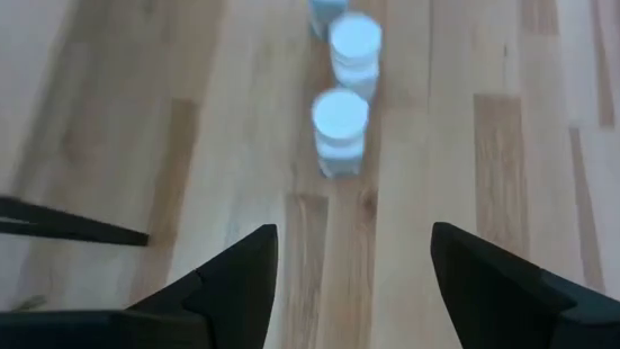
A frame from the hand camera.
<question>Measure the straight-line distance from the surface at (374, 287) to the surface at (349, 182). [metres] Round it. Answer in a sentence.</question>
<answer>A straight line from the surface at (374, 287) to the surface at (349, 182) would be 0.09 m long.</answer>
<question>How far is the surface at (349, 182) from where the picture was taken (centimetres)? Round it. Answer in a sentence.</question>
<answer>The depth of the surface at (349, 182) is 33 cm.</answer>
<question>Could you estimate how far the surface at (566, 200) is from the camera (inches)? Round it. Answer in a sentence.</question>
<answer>From the viewpoint of this photo, the surface at (566, 200) is 12 in away.</answer>
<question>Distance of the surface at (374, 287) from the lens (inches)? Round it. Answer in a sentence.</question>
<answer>The distance between the lens and the surface at (374, 287) is 12 in.</answer>
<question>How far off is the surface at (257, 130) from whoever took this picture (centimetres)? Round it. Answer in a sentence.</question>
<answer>The surface at (257, 130) is at a depth of 35 cm.</answer>
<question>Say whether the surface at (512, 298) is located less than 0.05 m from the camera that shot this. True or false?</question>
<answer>False.</answer>
